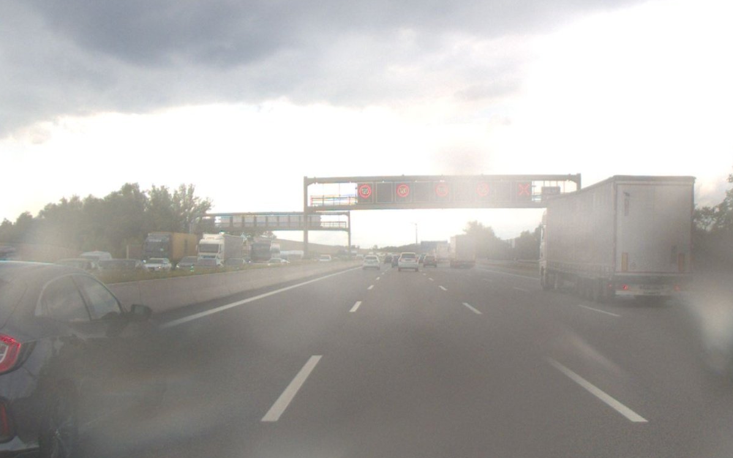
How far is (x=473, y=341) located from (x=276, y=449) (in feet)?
33.5

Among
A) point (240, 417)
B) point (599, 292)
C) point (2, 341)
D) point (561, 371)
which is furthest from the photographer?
point (599, 292)

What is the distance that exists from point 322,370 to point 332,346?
11.4 ft

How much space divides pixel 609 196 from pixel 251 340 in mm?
17703

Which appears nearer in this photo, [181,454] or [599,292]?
[181,454]

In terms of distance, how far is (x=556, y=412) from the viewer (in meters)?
9.66

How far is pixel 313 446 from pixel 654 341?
11.7 metres

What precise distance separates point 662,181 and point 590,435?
22.8 metres

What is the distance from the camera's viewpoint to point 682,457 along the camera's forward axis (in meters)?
7.71

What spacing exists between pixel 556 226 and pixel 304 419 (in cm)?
3406

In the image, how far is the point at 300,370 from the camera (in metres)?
13.3

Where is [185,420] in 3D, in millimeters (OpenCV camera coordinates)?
(-1671, 1695, 9220)

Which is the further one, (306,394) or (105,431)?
(306,394)

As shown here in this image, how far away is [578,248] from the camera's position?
37.3 m

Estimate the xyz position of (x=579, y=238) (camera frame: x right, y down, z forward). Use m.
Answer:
(8.12, 0.34, 37.37)

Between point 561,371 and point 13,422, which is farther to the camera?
point 561,371

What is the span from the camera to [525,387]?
38.2 ft

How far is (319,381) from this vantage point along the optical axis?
12.2 m

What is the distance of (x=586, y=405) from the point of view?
402 inches

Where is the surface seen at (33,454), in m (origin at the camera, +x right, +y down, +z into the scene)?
(-2.04, 1.32, 6.15)

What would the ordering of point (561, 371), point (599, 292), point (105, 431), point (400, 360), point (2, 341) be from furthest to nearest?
point (599, 292)
point (400, 360)
point (561, 371)
point (105, 431)
point (2, 341)

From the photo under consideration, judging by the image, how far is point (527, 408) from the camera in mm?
9971

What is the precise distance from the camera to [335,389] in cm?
1145
